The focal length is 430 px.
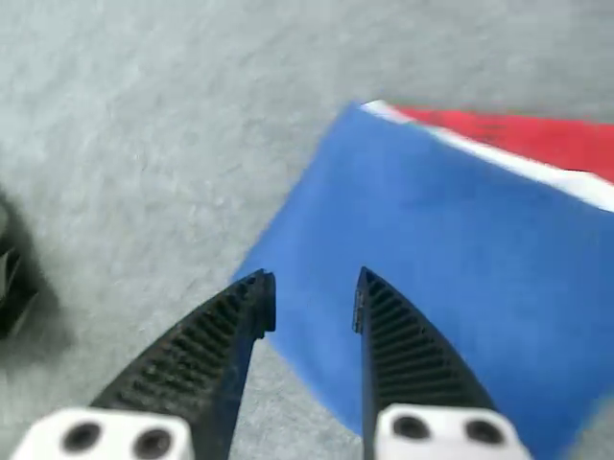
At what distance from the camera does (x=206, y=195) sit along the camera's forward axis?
10.99 inches

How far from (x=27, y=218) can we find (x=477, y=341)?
0.284 metres

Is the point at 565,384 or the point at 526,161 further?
the point at 526,161

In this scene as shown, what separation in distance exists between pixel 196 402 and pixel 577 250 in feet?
0.637

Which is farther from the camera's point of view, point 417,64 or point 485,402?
point 417,64

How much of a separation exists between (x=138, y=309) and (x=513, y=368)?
0.222 metres

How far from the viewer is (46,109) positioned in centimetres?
28.5

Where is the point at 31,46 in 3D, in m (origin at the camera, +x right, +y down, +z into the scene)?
(-0.176, -0.116, 0.284)

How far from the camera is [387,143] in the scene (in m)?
0.228

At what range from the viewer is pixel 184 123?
27.8 cm

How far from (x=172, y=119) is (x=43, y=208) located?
0.344 ft

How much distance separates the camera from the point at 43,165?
28.7 cm

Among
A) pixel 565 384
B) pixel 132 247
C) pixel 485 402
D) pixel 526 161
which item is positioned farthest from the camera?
pixel 132 247

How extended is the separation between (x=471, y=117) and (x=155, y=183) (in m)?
0.196

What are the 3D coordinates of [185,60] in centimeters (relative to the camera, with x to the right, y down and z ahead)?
(-7.3, -10.3, 27.6)

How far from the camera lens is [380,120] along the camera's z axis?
232 millimetres

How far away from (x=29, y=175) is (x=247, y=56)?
0.163 m

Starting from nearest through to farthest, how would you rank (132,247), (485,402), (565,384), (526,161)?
(485,402)
(565,384)
(526,161)
(132,247)

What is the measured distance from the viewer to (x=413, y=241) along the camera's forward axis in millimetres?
222

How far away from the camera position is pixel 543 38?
258mm

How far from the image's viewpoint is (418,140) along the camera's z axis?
8.87 inches

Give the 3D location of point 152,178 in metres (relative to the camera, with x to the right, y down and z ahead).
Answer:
(-0.096, -0.029, 0.282)

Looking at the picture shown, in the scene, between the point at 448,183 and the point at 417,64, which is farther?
the point at 417,64
